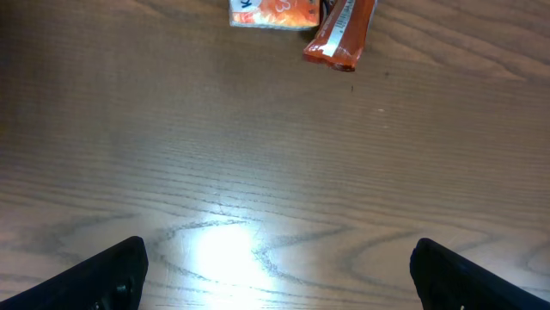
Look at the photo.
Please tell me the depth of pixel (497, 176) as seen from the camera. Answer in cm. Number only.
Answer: 31.4
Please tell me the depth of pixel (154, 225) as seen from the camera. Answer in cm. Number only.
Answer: 27.1
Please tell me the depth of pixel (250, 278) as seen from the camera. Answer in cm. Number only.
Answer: 29.6
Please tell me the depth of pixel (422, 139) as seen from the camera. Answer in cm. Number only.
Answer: 29.2
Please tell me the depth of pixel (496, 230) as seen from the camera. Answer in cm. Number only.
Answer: 32.8
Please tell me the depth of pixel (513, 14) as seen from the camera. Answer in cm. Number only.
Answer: 27.9
